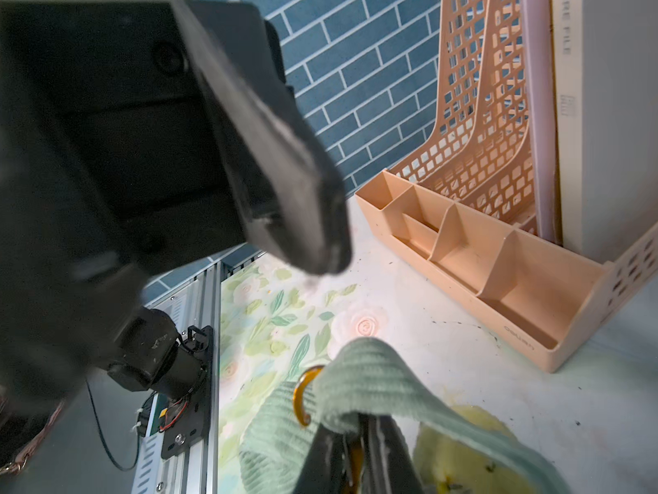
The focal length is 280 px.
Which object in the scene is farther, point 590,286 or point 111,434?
point 111,434

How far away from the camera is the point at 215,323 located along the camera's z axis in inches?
21.53

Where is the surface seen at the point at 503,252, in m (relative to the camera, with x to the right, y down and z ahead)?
(0.177, 0.006, 0.269)

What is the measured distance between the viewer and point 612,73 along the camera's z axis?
0.164 meters

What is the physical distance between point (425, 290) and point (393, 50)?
0.484m

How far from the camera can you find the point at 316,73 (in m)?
0.564

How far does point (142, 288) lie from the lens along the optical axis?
89 millimetres

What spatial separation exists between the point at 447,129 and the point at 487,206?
0.567 ft

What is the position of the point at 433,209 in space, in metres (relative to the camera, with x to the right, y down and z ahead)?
(0.145, -0.047, 0.373)

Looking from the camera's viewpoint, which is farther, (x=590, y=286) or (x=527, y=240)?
(x=527, y=240)

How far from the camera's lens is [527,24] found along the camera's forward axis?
0.536ft

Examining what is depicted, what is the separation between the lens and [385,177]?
0.455 metres

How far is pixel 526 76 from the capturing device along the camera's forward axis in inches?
7.05

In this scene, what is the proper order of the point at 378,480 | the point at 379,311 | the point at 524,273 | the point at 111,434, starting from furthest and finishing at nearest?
the point at 111,434
the point at 379,311
the point at 524,273
the point at 378,480

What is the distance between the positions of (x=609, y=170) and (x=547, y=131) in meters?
0.058

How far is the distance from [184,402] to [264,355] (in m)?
0.135

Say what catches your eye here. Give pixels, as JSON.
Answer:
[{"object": "amber ring", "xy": [298, 398]}]

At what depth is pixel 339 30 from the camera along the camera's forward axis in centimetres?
54.0
